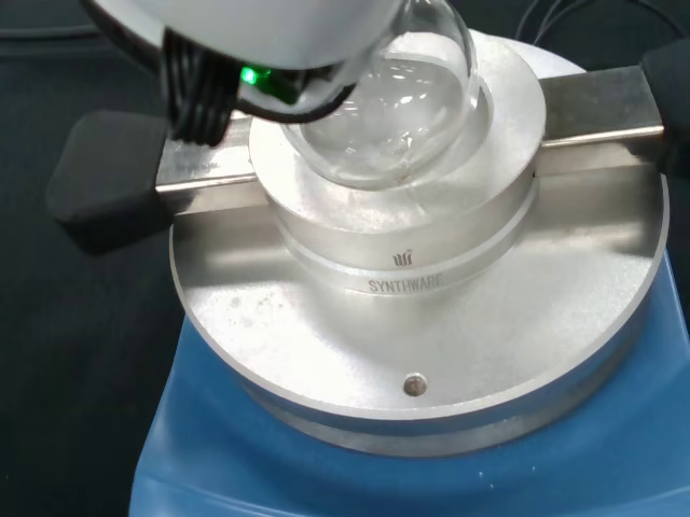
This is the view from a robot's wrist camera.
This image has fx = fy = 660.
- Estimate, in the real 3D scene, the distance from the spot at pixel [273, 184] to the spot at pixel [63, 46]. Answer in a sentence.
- Measured in 3D, the distance from the spot at pixel [273, 184] to the spot at pixel [63, 46] is 330 millimetres.
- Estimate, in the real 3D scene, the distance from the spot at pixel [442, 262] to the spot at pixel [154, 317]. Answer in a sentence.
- Measured in 3D, the distance from the spot at pixel [442, 262] to the spot at pixel [154, 317] is 170 millimetres.
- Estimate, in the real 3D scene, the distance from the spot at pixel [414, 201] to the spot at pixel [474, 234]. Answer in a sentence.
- Measured in 3D, the distance from the spot at pixel [414, 201] to the spot at pixel [474, 234] is 18 millimetres.
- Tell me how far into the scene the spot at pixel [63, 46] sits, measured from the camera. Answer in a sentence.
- The spot at pixel [63, 46] appears at a camera distance of 429 millimetres.
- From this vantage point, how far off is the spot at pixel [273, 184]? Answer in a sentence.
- The spot at pixel [273, 184] is at a depth of 169 millimetres.
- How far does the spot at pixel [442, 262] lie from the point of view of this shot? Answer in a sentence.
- The estimated depth of the spot at pixel [442, 262] from the camera is 167 millimetres.
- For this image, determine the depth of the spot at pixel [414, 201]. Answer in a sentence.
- The range from the camera to the spot at pixel [414, 201] is 159 millimetres.
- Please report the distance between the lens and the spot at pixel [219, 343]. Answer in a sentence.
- The spot at pixel [219, 343] appears at a camera distance of 176 millimetres.
